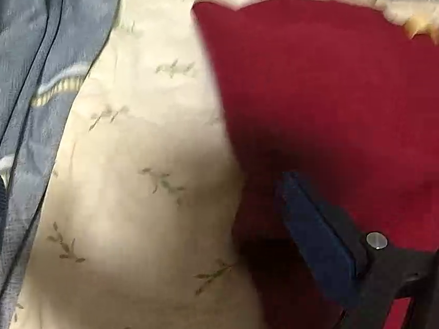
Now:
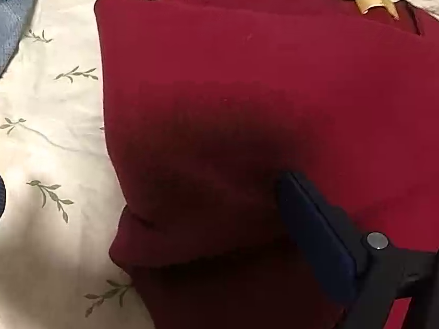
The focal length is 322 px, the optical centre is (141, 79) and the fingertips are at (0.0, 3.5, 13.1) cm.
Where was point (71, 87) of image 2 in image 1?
[171, 80]
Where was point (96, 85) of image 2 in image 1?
[196, 80]
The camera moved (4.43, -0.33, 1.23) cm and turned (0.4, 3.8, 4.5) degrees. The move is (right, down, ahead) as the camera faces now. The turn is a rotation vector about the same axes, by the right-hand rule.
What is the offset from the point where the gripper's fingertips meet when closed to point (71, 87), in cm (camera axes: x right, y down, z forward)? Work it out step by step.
In image 1: (171, 80)
Lens distortion: small
Without the rotation = (171, 80) rotated by (-0.4, -3.8, -4.5) degrees = (150, 81)
Parallax in x = 150 - 71 = 79 px
Pixels from centre = 150 - 141 = 9 px
Depth = (focal length × move right - pixels from centre × move ahead) / parallax = (322 × 4.43 - 9 × 1.23) / 79 = (1426.46 - 11.07) / 79 = 1415.39 / 79 = 17.9 cm
Right of the camera = (x - centre x) × depth / focal length = (71 - 141) × 17.9 / 322 = -3.9 cm
Down from the camera = (y - centre y) × depth / focal length = (87 - 79) × 17.9 / 322 = 0.4 cm
Offset = (right, down, depth) - fingertips = (-3.9, 0.4, 17.9) - (0.0, 3.5, 13.1) = (-3.9, -3.1, 4.8) cm
Between the fingers? no
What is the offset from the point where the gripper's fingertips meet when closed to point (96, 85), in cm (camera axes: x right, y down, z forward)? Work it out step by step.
In image 1: (196, 80)
Lens distortion: small
Without the rotation = (196, 80) rotated by (-0.4, -3.8, -4.5) degrees = (174, 79)
Parallax in x = 174 - 96 = 78 px
Pixels from centre = 174 - 141 = 33 px
Depth = (focal length × move right - pixels from centre × move ahead) / parallax = (322 × 4.43 - 33 × 1.23) / 78 = (1426.46 - 40.59) / 78 = 1385.87 / 78 = 17.8 cm
Right of the camera = (x - centre x) × depth / focal length = (96 - 141) × 17.8 / 322 = -2.5 cm
Down from the camera = (y - centre y) × depth / focal length = (85 - 79) × 17.8 / 322 = 0.3 cm
Offset = (right, down, depth) - fingertips = (-2.5, 0.3, 17.8) - (0.0, 3.5, 13.1) = (-2.5, -3.2, 4.7) cm
Between the fingers? no
